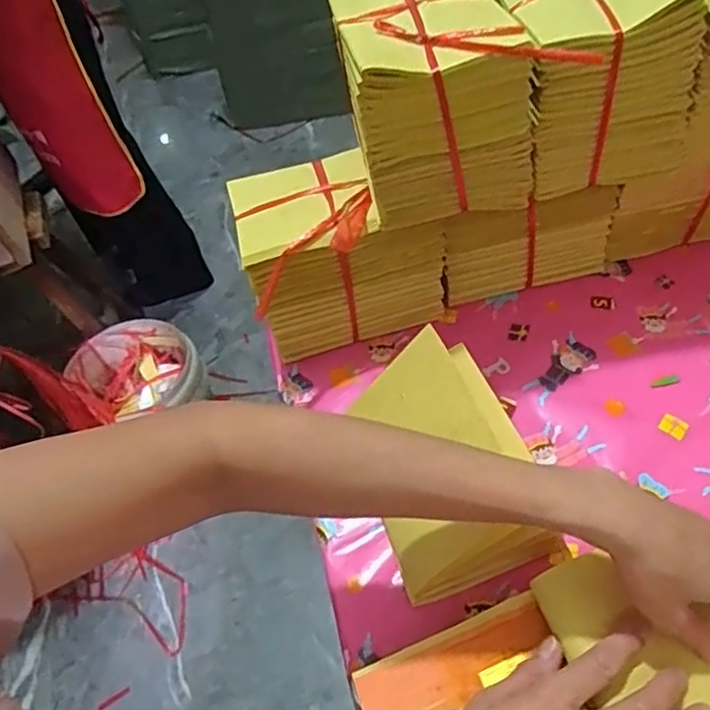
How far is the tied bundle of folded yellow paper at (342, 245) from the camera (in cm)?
57.4
